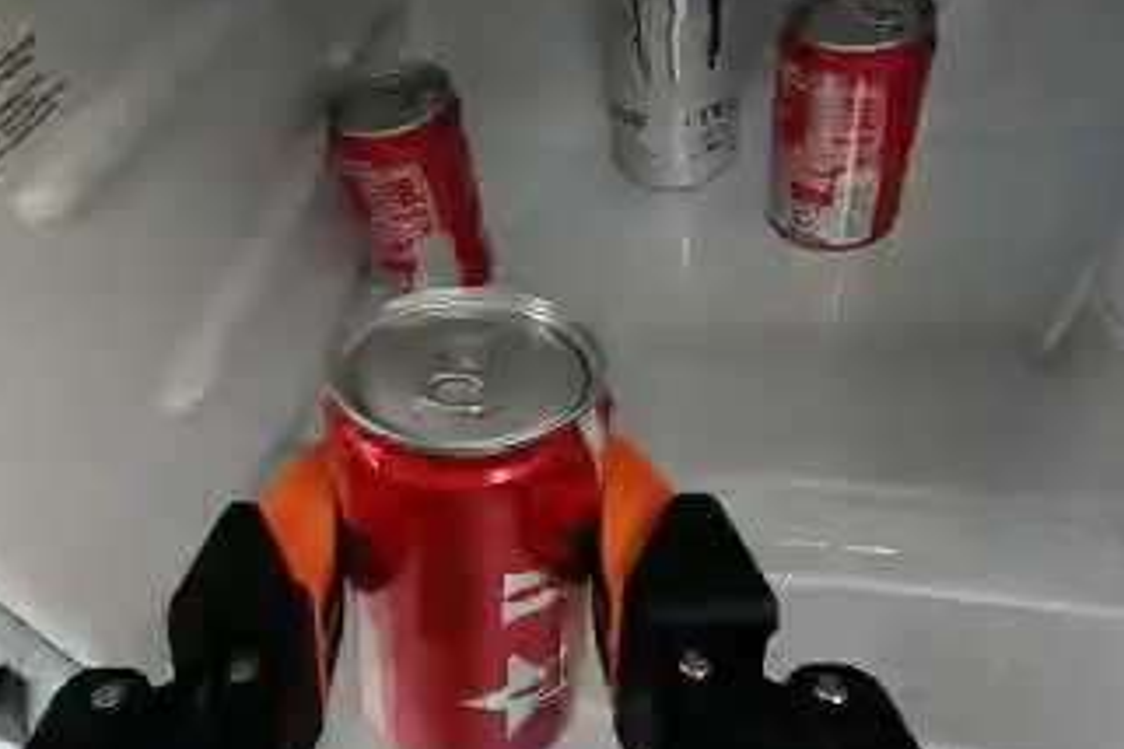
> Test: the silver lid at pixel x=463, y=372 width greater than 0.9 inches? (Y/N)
Y
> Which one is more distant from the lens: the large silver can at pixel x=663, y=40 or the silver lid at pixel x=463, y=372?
the large silver can
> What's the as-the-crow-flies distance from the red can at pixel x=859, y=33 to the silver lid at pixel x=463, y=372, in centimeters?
25 centimeters
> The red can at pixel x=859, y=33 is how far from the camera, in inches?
13 inches
